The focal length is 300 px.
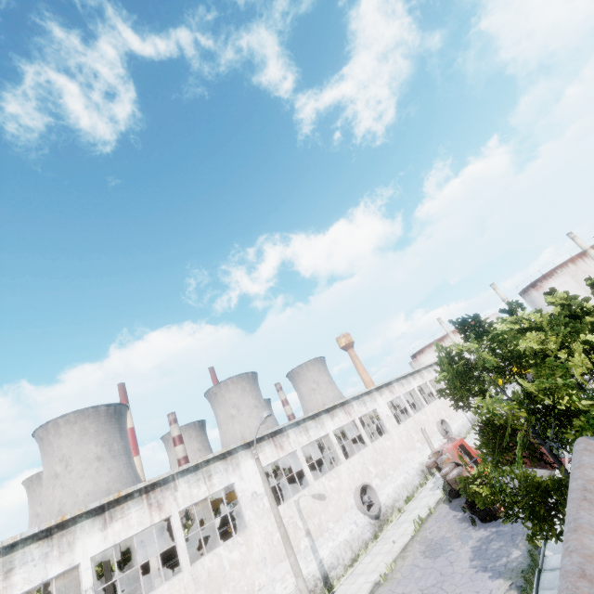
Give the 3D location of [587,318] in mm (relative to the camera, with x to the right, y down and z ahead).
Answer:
(37381, 2802, 38156)

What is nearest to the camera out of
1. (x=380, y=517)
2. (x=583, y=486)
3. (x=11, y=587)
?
(x=583, y=486)

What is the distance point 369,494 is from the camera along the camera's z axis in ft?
81.1

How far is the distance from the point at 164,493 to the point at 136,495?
1.44 m

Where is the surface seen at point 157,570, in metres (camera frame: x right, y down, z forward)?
(-7.89, 15.44, 16.78)

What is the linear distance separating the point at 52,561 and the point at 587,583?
1882 centimetres

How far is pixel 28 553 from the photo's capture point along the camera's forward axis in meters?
12.7

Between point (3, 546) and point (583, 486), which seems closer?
point (583, 486)

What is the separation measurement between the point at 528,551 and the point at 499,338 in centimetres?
1045

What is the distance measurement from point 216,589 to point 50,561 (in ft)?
26.2

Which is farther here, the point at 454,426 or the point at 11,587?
the point at 454,426

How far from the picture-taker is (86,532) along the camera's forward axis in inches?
553

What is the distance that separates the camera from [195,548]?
28.6 m

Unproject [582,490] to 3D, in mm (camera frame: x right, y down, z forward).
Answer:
(4906, 3327, 5105)

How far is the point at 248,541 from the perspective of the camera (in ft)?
57.9

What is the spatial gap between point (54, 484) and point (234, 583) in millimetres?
93180

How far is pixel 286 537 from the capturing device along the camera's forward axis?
48.2 ft

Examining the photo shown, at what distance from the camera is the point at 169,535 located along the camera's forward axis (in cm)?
2994

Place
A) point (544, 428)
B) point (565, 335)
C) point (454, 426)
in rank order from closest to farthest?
point (544, 428)
point (565, 335)
point (454, 426)

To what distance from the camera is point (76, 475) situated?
79.1m

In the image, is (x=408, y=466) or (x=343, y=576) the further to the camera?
(x=408, y=466)

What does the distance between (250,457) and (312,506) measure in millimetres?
5810

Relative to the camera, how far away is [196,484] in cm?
1788
